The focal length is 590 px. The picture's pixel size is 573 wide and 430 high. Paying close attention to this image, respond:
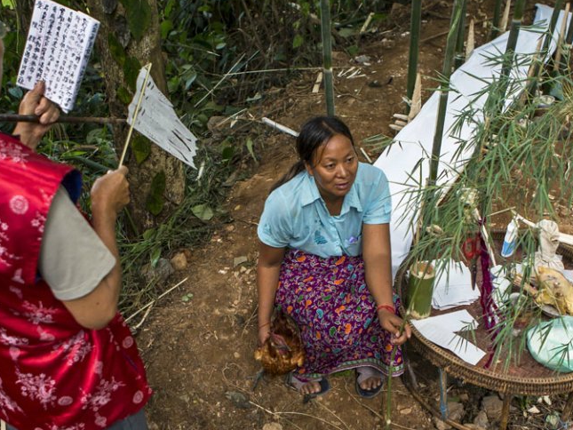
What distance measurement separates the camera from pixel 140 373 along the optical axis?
5.47 ft

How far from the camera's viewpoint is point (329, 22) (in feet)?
8.67

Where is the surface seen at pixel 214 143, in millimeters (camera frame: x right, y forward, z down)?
(-435, 3653, -434)

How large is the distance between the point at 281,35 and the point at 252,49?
9.1 inches

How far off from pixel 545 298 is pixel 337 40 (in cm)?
294

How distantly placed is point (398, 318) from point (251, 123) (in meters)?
1.99

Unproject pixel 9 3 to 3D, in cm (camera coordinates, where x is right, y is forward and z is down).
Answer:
(-164, 366, -126)

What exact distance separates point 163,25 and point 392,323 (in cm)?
253

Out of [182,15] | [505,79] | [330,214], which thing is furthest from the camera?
[182,15]

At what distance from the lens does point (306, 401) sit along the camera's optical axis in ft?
7.84

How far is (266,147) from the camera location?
361 cm

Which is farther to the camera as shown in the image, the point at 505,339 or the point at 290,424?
the point at 290,424

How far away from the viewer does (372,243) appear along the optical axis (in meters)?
2.23

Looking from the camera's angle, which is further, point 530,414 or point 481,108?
point 530,414

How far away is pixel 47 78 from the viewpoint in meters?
1.63

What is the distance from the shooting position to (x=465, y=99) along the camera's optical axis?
3420mm

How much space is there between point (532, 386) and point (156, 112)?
151 cm

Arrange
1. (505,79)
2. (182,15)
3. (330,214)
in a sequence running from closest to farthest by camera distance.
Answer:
(505,79) → (330,214) → (182,15)

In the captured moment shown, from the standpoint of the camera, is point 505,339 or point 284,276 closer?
point 505,339

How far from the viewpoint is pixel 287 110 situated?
12.8 ft

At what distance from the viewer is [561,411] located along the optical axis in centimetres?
229

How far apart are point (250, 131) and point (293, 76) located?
0.71 meters

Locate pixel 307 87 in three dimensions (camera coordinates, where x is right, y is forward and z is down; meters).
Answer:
(0.15, 4.08, -0.87)
